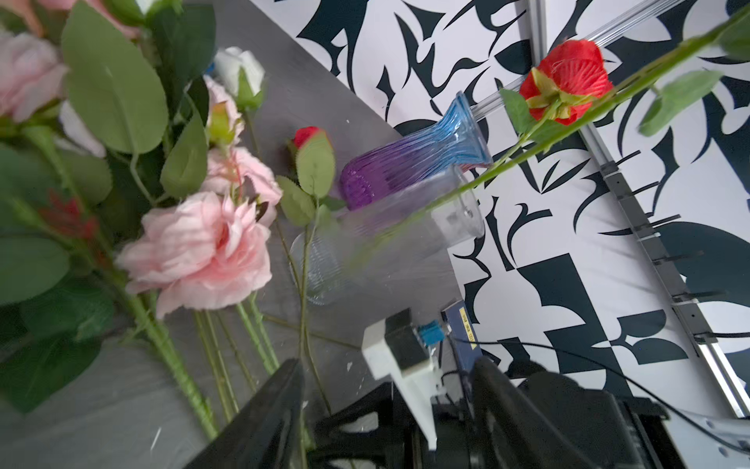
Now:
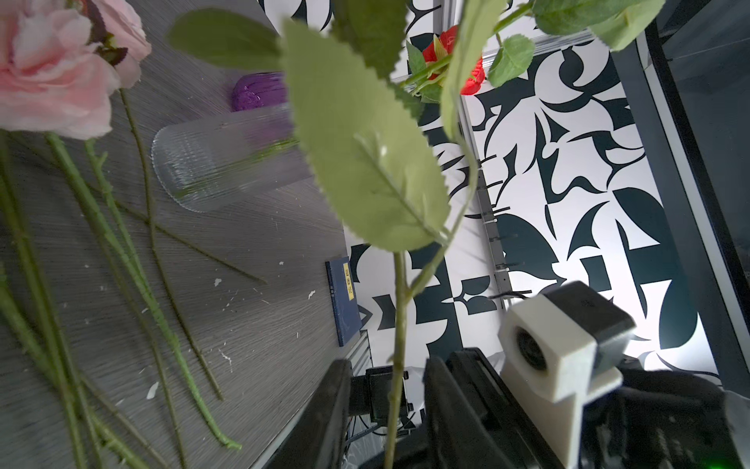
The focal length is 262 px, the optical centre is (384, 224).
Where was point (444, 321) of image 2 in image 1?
[602, 372]
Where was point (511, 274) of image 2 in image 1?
[704, 308]
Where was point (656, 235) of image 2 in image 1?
out of view
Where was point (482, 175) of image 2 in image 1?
[622, 179]
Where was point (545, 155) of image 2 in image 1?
[728, 129]
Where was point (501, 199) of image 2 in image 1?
[660, 206]
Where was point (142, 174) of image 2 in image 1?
[286, 285]
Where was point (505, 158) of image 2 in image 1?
[656, 150]
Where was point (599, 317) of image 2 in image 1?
moved
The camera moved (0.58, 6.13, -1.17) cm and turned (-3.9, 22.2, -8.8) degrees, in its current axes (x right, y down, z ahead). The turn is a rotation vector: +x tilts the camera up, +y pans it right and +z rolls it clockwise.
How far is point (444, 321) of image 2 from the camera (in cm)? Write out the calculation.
Same point in image 1: (602, 372)
Lens distortion: small, but non-square pixels can throw off triangulation
Depth by eye ≈ 80.6 cm
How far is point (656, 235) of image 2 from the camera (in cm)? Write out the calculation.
Same point in image 1: out of view, so can't triangulate
Depth by eye ≈ 74.9 cm
